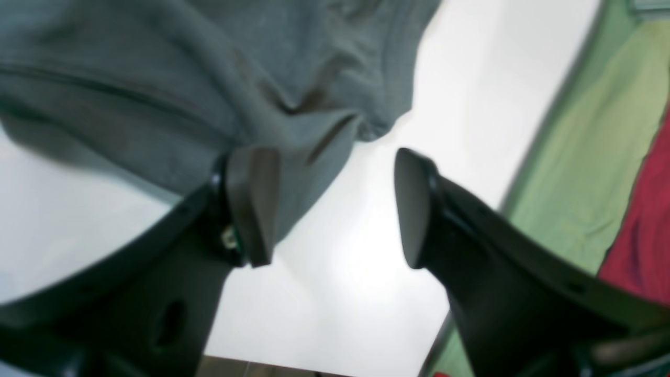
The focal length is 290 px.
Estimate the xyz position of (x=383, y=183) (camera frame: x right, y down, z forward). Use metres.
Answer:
(0.038, -0.005, 0.227)

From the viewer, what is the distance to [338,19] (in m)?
0.193

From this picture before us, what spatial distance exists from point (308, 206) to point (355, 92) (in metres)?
0.088

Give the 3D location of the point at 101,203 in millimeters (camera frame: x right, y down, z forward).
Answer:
(-137, 9, 166)

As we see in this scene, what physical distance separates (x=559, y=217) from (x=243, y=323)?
32.5cm

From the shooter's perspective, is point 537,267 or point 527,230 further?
point 527,230

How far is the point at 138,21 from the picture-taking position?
153 mm

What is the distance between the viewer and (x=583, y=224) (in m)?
0.318

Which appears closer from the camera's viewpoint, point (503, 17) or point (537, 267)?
point (537, 267)

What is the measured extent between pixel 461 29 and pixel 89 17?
24.4 cm

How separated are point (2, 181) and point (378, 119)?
8.76 inches

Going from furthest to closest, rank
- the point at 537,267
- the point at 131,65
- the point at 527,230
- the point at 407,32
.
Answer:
the point at 527,230
the point at 407,32
the point at 131,65
the point at 537,267

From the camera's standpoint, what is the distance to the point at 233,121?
168 mm

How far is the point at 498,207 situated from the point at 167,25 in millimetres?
292

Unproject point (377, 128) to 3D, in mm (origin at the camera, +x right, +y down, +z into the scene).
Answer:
(31, -46, 215)

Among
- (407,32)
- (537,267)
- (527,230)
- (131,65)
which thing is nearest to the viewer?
(537,267)

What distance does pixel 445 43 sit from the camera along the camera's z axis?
22.4 centimetres

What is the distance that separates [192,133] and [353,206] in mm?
121

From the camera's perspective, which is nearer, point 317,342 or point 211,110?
point 211,110

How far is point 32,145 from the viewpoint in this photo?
0.495 ft

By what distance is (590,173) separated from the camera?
307 mm

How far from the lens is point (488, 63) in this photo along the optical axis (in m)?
0.241

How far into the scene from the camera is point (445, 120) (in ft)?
0.776
